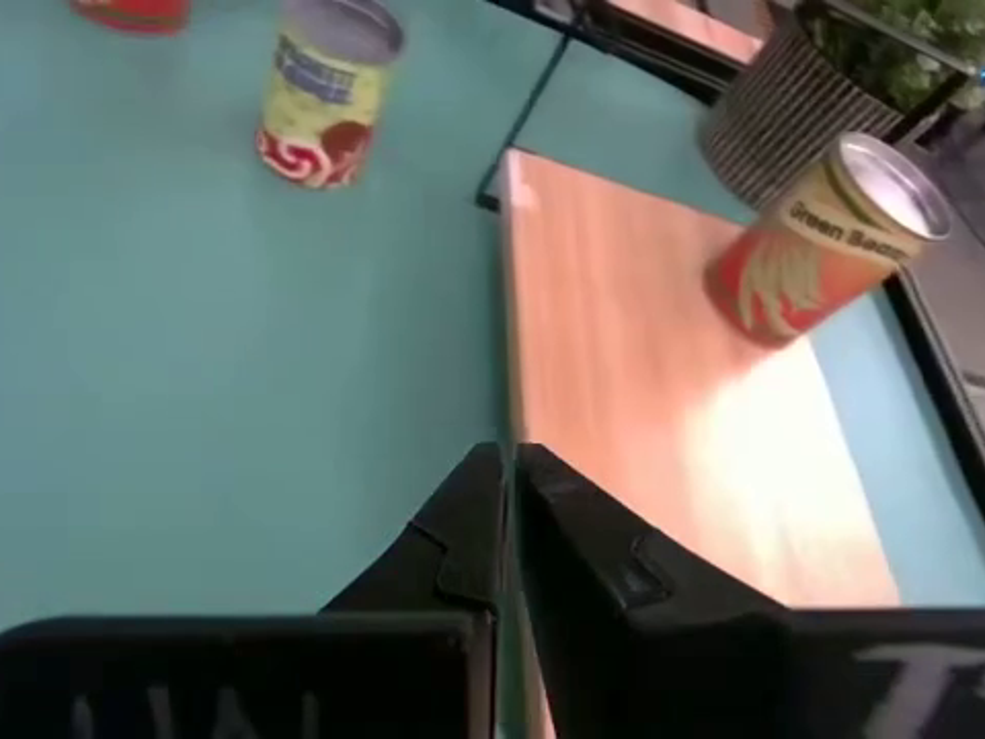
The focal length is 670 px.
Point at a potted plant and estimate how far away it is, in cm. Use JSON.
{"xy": [858, 60], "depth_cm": 43.7}
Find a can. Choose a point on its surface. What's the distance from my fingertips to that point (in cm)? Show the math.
Where the fingertips would meet: pixel (526, 479), depth ≈ 10.9 cm
Can: pixel (858, 214), depth ≈ 30.2 cm
Forward = object depth − fingertip depth = 30.2 − 10.9 = 19.3 cm
Right of the fingertips ≈ 17.0 cm
Down from the fingertips ≈ -8.7 cm
Distance = √(forward² + right² + down²) = √(19.3² + 17.0² + (-8.7)²) = 27.2 cm
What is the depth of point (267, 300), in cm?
32.0
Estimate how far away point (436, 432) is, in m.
0.318
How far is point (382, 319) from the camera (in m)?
0.341
